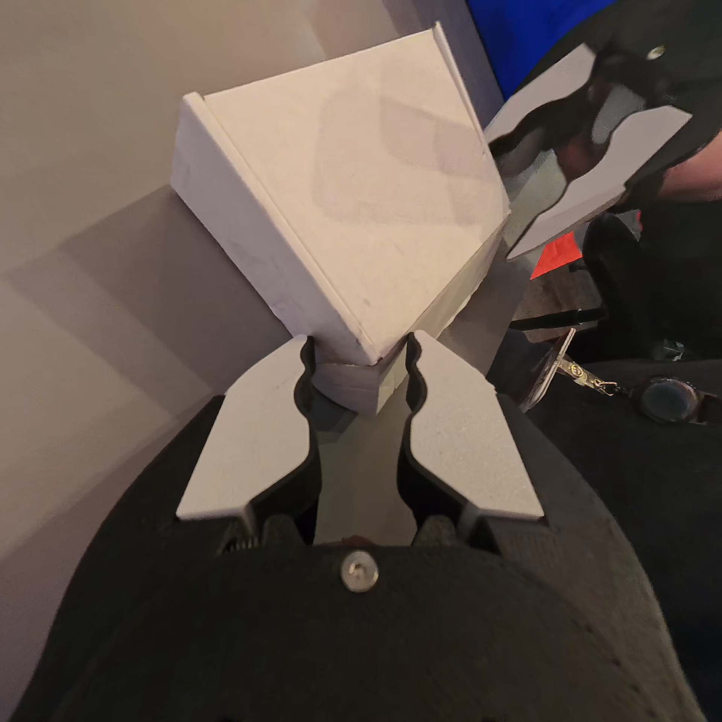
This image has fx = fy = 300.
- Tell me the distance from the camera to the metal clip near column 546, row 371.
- Somewhere near 8.3 inches.
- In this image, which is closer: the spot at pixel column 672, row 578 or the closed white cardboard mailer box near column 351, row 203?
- Going with the closed white cardboard mailer box near column 351, row 203.
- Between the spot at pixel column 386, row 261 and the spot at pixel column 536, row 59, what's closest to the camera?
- The spot at pixel column 386, row 261 is closer to the camera.
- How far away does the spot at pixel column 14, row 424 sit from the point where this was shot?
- That's 4.0 inches.
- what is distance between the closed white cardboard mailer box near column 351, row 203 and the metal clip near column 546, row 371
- ~6.9 inches
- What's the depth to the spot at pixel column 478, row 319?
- Approximately 10.3 inches.
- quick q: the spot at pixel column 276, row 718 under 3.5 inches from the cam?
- yes
